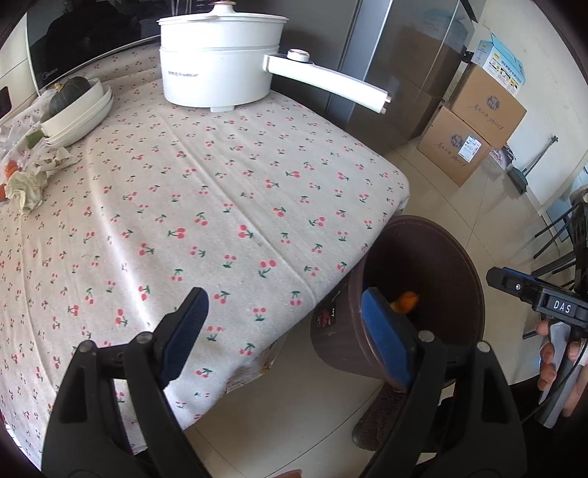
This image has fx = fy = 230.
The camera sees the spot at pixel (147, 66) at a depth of 14.1 inches.
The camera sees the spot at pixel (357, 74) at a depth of 14.7 inches.
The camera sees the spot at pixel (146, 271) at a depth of 6.7 inches.
